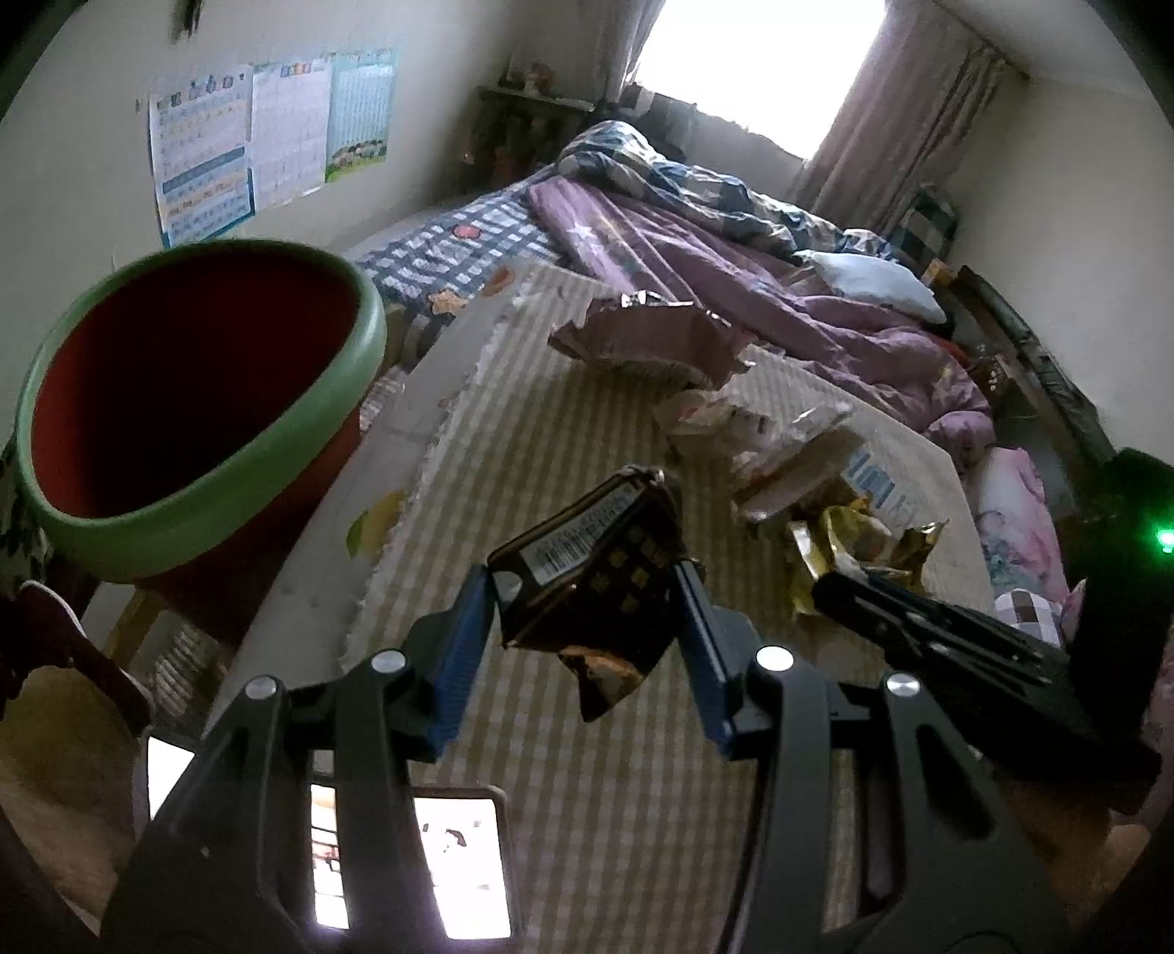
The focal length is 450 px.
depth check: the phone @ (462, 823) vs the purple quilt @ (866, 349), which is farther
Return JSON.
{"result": "purple quilt"}

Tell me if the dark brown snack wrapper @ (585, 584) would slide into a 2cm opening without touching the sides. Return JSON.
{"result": false}

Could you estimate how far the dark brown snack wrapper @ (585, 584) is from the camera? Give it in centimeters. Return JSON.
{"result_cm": 10.3}

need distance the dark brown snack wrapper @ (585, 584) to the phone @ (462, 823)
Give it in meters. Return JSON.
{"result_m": 0.114}

